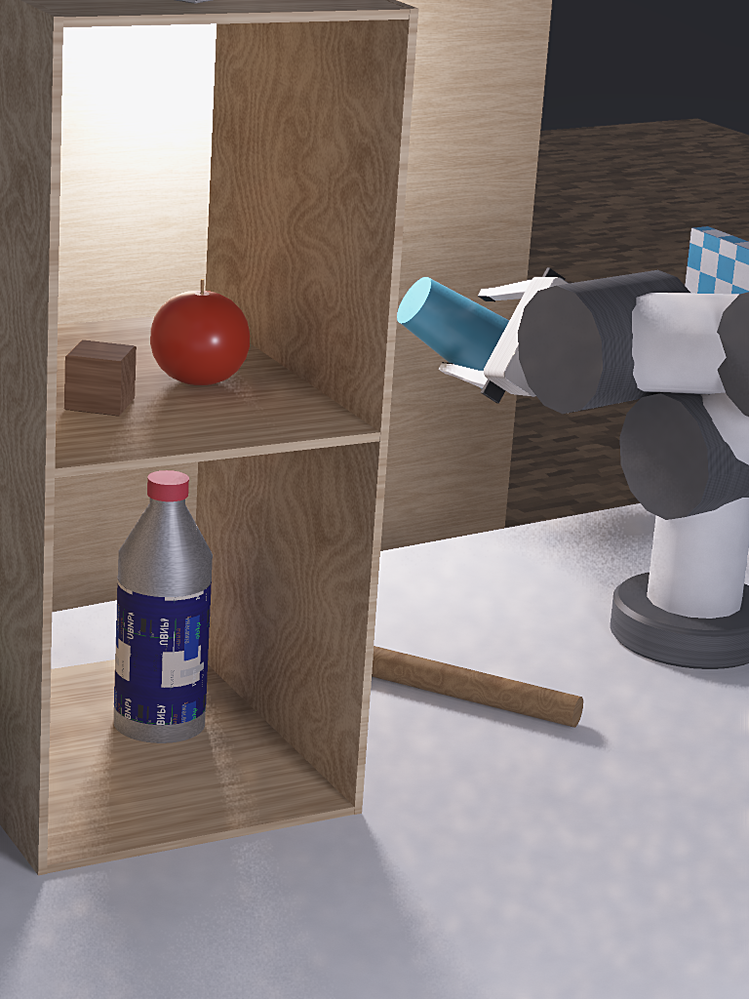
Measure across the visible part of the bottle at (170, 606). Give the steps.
Physical size ≈ 6.8 cm
Endpoints: (117, 605), (210, 608)
Size in the image = √((210 - 117)² + (608 - 605)²) = 93 px
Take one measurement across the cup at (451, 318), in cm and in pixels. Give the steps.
Physical size ≈ 5.5 cm
Endpoints: (434, 350), (463, 297)
Size in the image = √((463 - 434)² + (350 - 297)²) = 60 px
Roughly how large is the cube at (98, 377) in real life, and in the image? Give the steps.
Physical size ≈ 4.9 cm
Endpoints: (95, 413), (103, 342)
Size in the image = √((103 - 95)² + (413 - 342)²) = 71 px
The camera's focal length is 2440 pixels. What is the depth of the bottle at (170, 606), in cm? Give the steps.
Distance = focal length · physical size / size in the image = 2440 · 6.8 / 93 = 178.4 cm
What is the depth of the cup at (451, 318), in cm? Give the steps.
Distance = focal length · physical size / size in the image = 2440 · 5.5 / 60 = 223.7 cm
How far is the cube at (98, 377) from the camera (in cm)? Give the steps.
Distance = focal length · physical size / size in the image = 2440 · 4.9 / 71 = 168.4 cm
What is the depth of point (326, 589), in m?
1.733
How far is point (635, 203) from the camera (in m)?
6.780
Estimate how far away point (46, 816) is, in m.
1.612
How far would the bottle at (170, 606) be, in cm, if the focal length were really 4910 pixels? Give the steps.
Distance = focal length · physical size / size in the image = 4910 · 6.8 / 93 = 359.0 cm
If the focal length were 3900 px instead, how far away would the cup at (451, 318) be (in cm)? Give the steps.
Distance = focal length · physical size / size in the image = 3900 · 5.5 / 60 = 357.5 cm
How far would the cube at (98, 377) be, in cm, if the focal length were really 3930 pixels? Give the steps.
Distance = focal length · physical size / size in the image = 3930 · 4.9 / 71 = 271.2 cm
